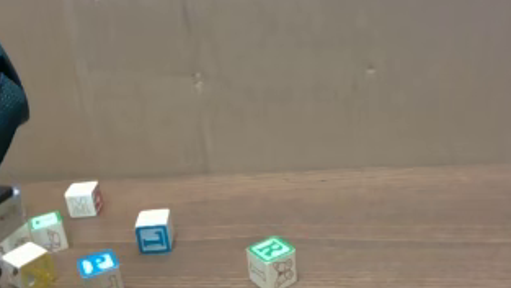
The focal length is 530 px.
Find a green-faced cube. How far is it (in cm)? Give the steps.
Position in the image: (271, 254)
Opposite edges: (250, 274), (295, 255)
Span in the image = sqrt((295 - 250)**2 + (274 - 255)**2) = 49 px
Actual span ~ 4.0 cm
Depth = focal length * actual span / span in the image = 530 * 4.0 / 49 = 43.3 cm
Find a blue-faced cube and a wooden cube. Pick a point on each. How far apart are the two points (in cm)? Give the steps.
Blue-faced cube: pixel (155, 234), depth ~ 49.0 cm
Wooden cube: pixel (28, 264), depth ~ 45.5 cm
Offset across the image ~ 10.8 cm
Depth offset = 49.0 - 45.5 = 3.5 cm
Total distance = sqrt(offset across the image**2 + depth offset**2) = sqrt(10.8**2 + 3.5**2) = 11.4 cm
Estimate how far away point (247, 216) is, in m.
0.546
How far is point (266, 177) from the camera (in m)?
0.626
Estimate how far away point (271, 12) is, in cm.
55.9
